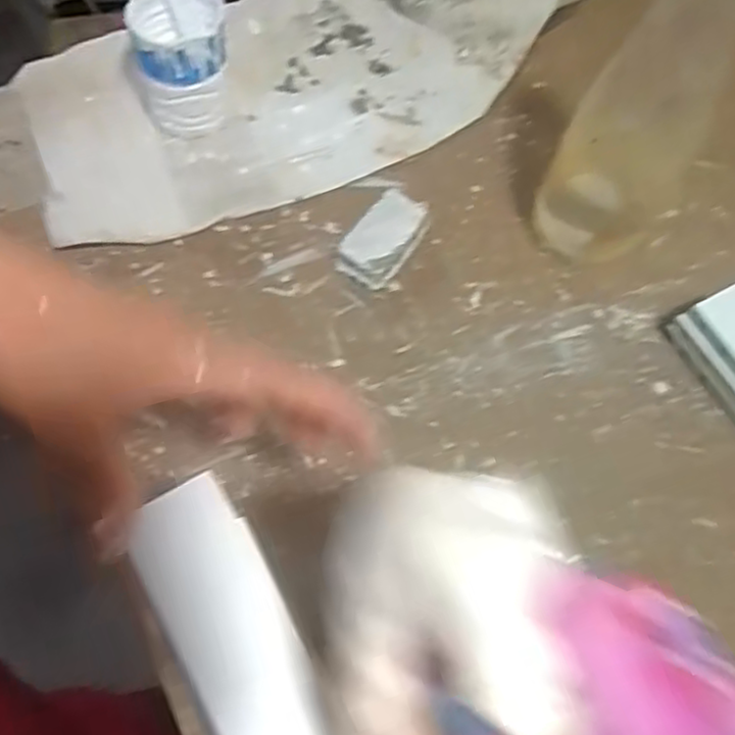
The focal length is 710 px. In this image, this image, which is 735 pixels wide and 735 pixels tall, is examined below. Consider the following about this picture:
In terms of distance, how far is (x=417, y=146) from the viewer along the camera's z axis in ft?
1.84

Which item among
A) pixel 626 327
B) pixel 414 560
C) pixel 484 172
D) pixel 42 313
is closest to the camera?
pixel 414 560

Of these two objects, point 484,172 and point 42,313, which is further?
point 484,172

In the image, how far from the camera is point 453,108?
57.0cm

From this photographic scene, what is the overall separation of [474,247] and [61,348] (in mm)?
350

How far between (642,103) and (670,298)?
16.3 centimetres

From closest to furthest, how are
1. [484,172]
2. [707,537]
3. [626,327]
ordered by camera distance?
[707,537]
[626,327]
[484,172]

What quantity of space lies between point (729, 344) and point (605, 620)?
0.36m

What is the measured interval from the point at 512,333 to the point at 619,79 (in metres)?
0.17

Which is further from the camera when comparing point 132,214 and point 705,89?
point 132,214

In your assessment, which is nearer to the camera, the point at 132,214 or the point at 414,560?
the point at 414,560

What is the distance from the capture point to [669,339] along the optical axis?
496 mm

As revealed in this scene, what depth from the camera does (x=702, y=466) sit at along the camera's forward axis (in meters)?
0.46

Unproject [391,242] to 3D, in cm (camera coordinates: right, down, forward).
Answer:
(1.6, -8.5, 49.7)

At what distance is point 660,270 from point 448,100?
8.18 inches

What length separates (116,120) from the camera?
1.824 ft

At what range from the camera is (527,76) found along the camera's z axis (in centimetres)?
59.4

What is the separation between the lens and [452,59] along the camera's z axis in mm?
582

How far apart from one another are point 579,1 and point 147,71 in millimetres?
368

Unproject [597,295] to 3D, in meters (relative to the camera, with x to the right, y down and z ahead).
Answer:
(0.160, -0.049, 0.509)

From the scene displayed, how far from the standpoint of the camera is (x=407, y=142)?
0.56 meters

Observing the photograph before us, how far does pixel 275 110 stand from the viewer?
0.56 meters

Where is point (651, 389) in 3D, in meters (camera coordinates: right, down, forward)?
(0.189, 0.015, 0.481)
